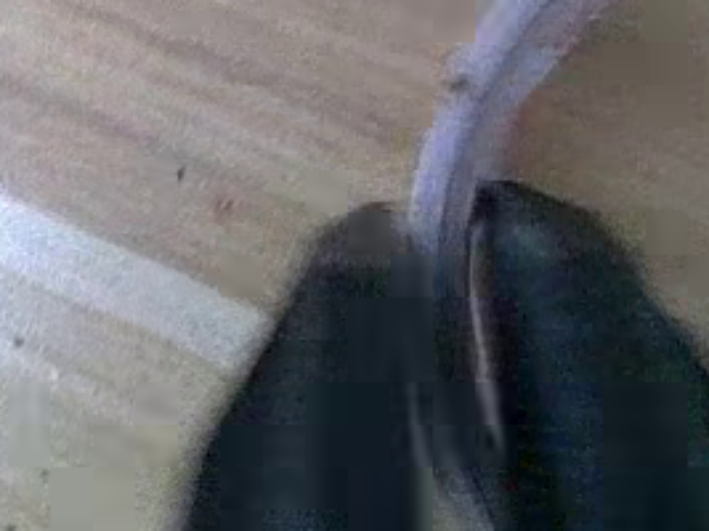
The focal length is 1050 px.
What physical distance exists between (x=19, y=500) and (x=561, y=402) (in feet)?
0.27

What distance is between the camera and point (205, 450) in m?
0.07

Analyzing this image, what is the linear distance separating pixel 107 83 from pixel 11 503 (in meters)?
0.05

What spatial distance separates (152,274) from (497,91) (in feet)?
0.16

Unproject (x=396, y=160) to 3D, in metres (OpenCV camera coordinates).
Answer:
(0.005, -0.012, 0.118)

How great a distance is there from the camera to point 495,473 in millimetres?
94

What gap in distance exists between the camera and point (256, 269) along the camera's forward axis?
0.12 m

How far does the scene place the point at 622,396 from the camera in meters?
0.07

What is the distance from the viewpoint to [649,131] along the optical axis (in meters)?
0.11

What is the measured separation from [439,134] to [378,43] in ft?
0.09

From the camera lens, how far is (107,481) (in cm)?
12.9

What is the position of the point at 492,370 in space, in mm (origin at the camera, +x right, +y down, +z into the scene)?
(12, 9, 93)

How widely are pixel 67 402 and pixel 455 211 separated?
5.9 centimetres

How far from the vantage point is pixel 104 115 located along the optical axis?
0.12 metres

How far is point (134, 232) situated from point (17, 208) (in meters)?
0.01

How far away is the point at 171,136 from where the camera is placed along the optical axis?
12.2 centimetres

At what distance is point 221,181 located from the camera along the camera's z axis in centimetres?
12.2

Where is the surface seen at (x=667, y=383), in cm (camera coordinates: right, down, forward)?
(2.1, 0.8, 7.3)
